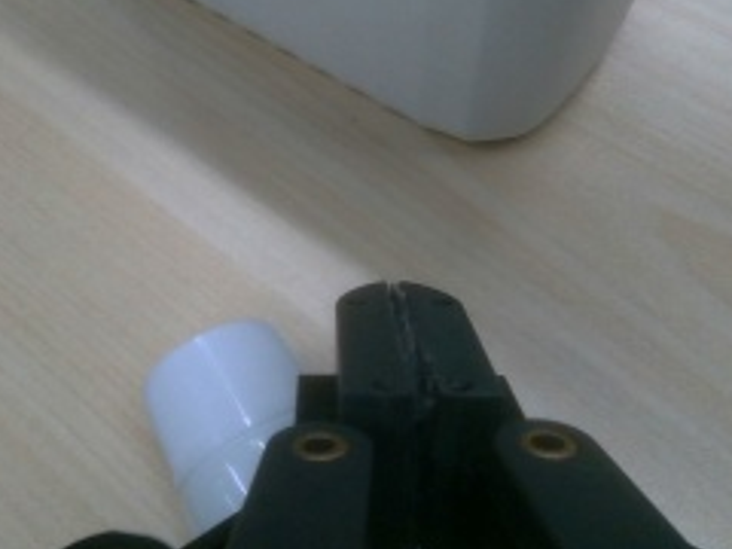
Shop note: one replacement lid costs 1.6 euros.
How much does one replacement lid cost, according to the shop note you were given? One replacement lid costs 1.6 euros.
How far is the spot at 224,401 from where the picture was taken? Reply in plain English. That's 3.8 inches.
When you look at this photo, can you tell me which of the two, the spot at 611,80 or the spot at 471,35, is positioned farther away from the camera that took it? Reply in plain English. That's the spot at 611,80.
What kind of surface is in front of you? It's a light surface with a wood-grain look.
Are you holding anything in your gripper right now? No, my gripper's jaws are closed with nothing visible between them.
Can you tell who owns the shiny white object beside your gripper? No, I can't tell from the photo.
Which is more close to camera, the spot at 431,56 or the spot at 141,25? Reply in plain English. The closer one is the spot at 431,56.
